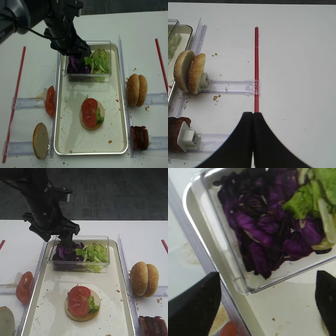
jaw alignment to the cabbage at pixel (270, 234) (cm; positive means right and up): (+0.3, +1.0)
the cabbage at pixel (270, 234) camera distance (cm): 19.2
